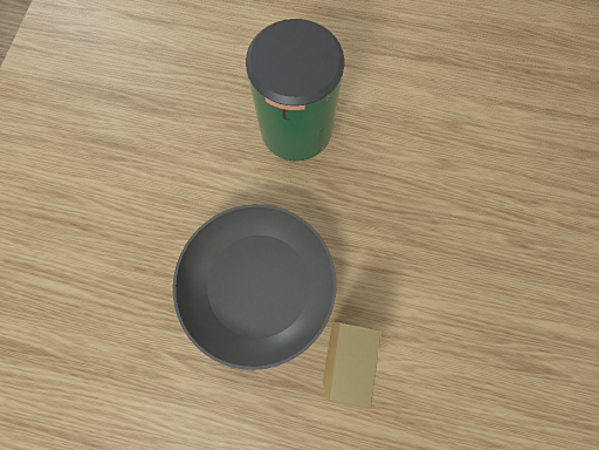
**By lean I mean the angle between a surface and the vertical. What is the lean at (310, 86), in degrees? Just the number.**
90

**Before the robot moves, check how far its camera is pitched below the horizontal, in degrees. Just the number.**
77

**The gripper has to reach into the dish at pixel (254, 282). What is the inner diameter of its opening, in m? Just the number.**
0.13

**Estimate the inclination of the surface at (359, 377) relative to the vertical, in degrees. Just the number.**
90

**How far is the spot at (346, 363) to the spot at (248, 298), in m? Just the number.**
0.11

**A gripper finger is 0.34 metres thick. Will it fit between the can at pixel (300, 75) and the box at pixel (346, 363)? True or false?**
false

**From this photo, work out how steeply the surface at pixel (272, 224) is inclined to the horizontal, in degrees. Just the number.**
47

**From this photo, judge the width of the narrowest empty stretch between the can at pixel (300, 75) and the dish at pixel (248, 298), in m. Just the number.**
0.06

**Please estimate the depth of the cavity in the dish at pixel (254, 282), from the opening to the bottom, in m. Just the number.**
0.03

